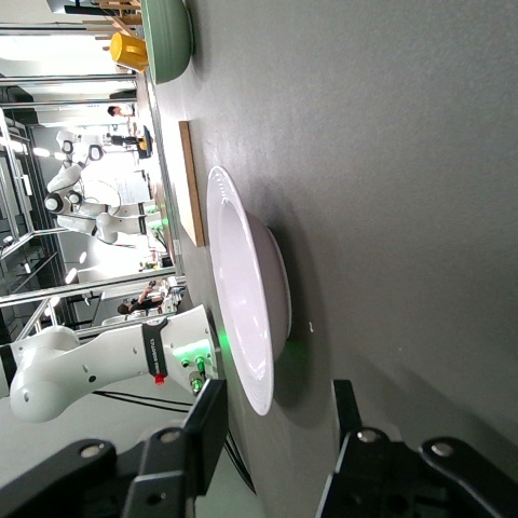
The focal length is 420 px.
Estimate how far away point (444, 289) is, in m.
0.153
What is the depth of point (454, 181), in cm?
13.8
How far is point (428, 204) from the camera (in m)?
0.153
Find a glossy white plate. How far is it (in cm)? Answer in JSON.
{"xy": [267, 308], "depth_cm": 27.3}
